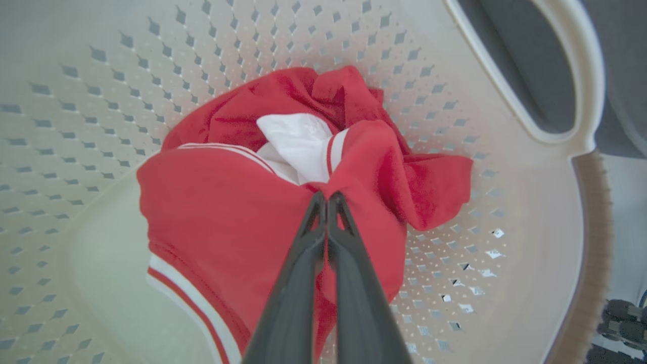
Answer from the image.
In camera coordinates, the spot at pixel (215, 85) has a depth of 16.1cm.
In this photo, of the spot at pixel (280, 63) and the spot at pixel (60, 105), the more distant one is the spot at pixel (280, 63).
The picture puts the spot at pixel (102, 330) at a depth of 15.1cm.
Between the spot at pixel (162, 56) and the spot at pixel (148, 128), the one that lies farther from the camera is the spot at pixel (148, 128).
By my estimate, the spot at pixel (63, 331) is 13.6cm from the camera.
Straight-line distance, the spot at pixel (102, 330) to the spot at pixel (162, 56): 17.5cm.
